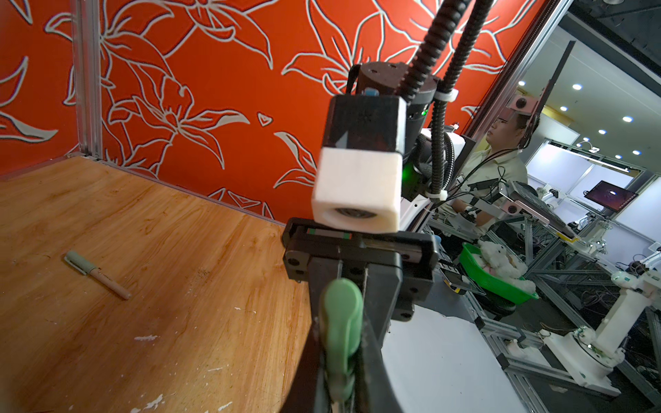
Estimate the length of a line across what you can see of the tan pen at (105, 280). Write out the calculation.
Actual size ≈ 13.1 cm
Opposite edges: (66, 254), (129, 297)
Apparent size = √((129 - 66)² + (297 - 254)²) = 76 px
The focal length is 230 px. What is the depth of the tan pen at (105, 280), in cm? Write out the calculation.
Distance = focal length × actual size / apparent size = 230 × 13.1 / 76 = 39.6 cm
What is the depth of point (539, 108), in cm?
52.4
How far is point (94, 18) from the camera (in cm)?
54.4
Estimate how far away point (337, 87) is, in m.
0.630
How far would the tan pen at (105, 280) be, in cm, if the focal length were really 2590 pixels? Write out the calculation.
Distance = focal length × actual size / apparent size = 2590 × 13.1 / 76 = 446.4 cm
